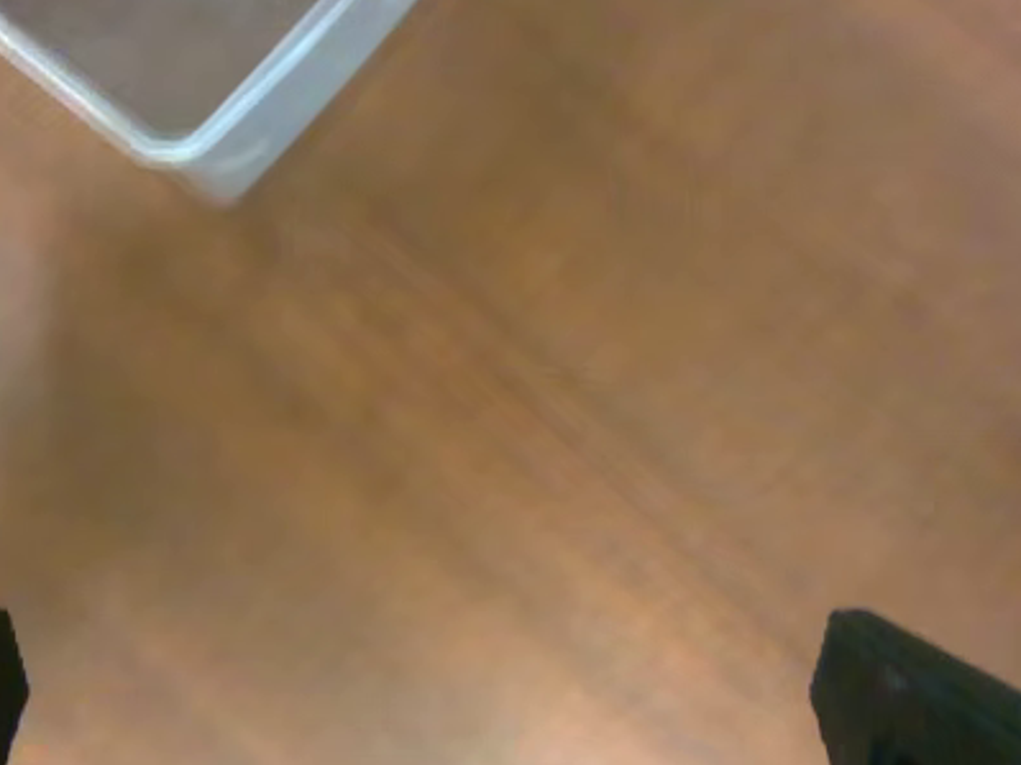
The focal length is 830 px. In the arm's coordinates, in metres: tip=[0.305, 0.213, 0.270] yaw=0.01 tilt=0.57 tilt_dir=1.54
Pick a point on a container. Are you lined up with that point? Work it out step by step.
Container: at (193, 3)
Going straight down, the gripper lands at: (394, 509)
Error right in the image ≈ -0.101 m
Error up in the image ≈ 0.239 m
Image right, in the arm's axes = (cos(yaw), sin(yaw)) = (cos(0.01), sin(0.01)) = (1.000, 0.010)
Image up, in the arm's axes = (-sin(yaw), cos(yaw)) = (-0.010, 1.000)
Move = error right × image right + error up × image up = -0.101 × (1.000, 0.010) + 0.239 × (-0.010, 1.000) = (-0.103, 0.238) m
Goal = tip + move = (0.305, 0.213) + (-0.103, 0.238) = (0.202, 0.451) m
Distance to move = √((-0.103)² + 0.238²) = 0.259 m
Lined up (within 0.02 m)? 0.259 ≥ 0.02, so no
